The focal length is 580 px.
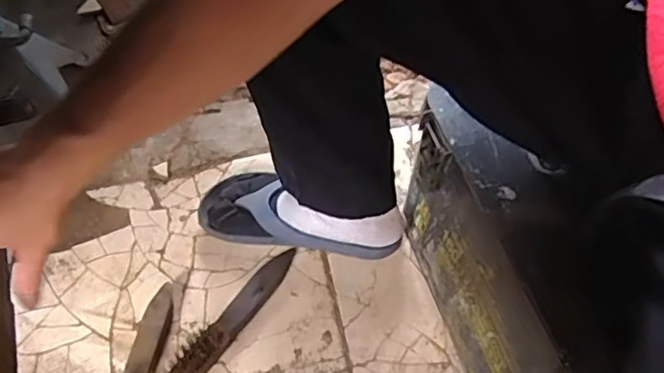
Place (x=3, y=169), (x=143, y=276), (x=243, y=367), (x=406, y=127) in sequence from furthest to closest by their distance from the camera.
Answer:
(x=406, y=127)
(x=143, y=276)
(x=243, y=367)
(x=3, y=169)

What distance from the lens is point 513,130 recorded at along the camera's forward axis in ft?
1.500

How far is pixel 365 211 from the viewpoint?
61.2 centimetres

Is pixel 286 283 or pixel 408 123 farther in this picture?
pixel 408 123

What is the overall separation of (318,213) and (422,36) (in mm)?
231

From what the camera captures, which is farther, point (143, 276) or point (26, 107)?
point (26, 107)

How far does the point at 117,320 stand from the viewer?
645mm

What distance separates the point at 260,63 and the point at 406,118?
49.4 centimetres

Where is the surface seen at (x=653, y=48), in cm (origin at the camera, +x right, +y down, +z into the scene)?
(17.7, -7.5, 34.7)

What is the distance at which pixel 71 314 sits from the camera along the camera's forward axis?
0.647 meters

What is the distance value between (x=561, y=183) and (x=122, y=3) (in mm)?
749

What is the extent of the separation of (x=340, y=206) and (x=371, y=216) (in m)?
0.040

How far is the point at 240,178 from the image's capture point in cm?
72.3

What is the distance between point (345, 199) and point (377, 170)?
0.149ft

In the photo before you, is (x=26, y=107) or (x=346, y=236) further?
(x=26, y=107)

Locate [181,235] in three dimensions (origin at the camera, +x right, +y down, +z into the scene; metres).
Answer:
(-0.192, 0.062, 0.716)

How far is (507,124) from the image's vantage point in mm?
459

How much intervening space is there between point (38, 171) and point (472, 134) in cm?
35.7

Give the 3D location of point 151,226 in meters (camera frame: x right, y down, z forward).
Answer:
(-0.235, 0.051, 0.726)

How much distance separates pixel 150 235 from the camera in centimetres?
71.7

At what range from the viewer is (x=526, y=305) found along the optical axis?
447 millimetres

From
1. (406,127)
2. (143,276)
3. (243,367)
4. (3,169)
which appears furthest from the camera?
(406,127)

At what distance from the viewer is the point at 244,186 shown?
0.706m
